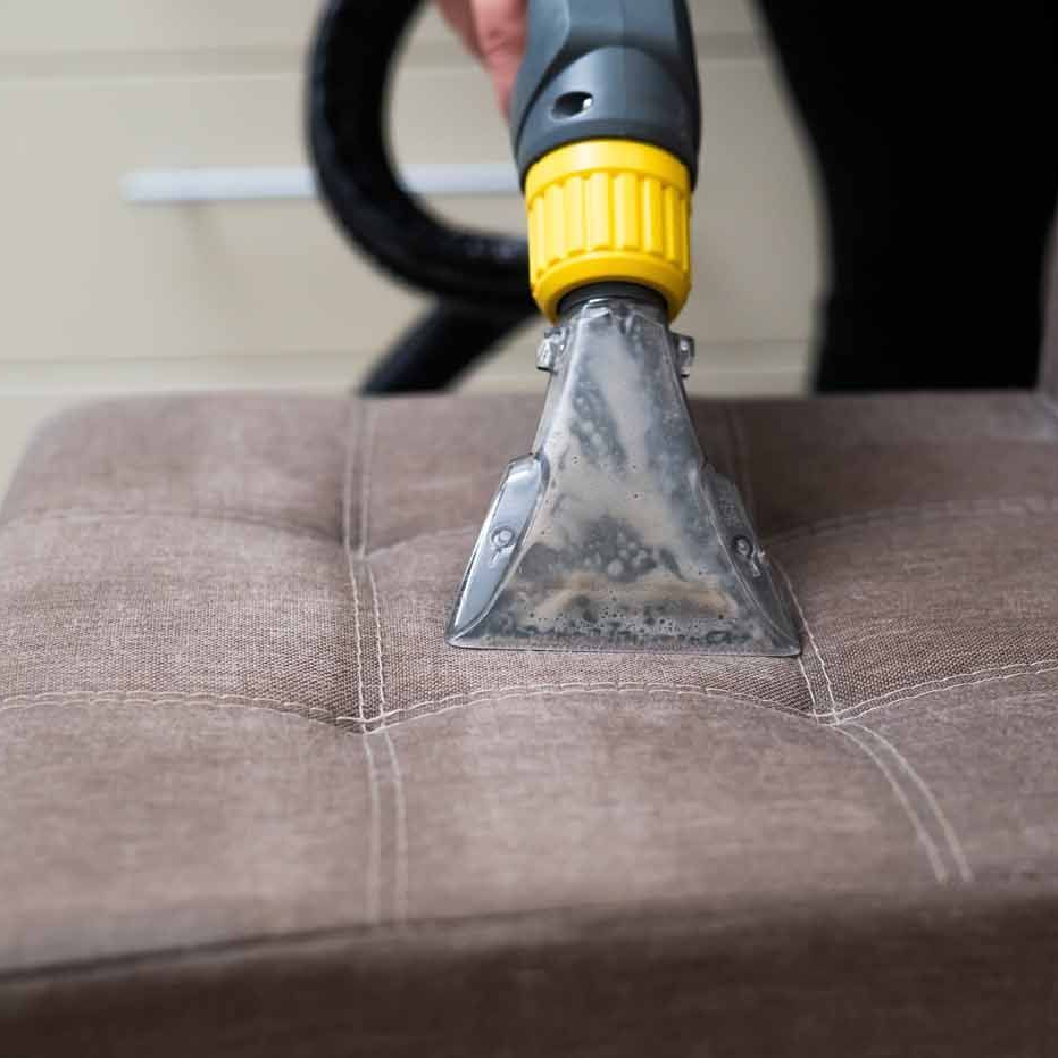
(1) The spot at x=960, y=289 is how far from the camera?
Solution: 1262 millimetres
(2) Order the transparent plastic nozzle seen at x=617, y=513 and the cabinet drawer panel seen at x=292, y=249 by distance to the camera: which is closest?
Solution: The transparent plastic nozzle
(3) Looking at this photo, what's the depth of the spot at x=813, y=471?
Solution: 962 millimetres
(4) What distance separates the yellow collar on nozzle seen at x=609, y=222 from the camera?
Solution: 801 millimetres
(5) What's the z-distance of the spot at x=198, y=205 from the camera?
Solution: 1343 millimetres
